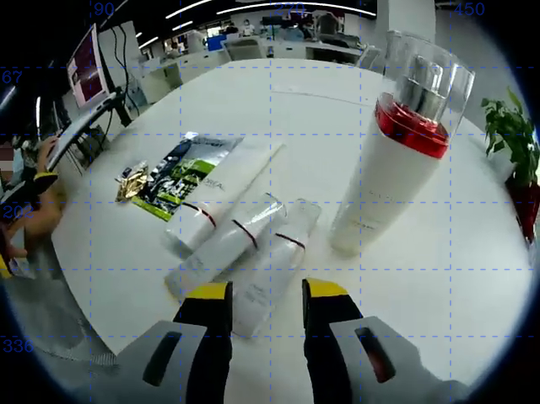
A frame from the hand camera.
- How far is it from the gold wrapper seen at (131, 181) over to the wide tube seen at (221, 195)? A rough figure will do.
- ~20 centimeters
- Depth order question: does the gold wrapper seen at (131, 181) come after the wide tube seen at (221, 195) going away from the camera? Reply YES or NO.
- YES
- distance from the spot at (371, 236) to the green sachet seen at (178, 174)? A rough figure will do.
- ~24 centimeters
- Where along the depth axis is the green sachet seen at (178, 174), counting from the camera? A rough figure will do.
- ~23 centimeters
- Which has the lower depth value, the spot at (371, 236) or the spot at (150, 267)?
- the spot at (371, 236)
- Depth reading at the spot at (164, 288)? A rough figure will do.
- ~14 centimeters
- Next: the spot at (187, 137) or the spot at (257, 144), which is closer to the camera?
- the spot at (257, 144)
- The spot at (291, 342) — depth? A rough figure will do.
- ~11 centimeters
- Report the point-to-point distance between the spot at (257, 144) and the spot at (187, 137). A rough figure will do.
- ~14 centimeters
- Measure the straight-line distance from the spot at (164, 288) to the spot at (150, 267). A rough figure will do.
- ~3 centimeters
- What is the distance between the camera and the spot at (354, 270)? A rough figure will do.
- ~14 centimeters
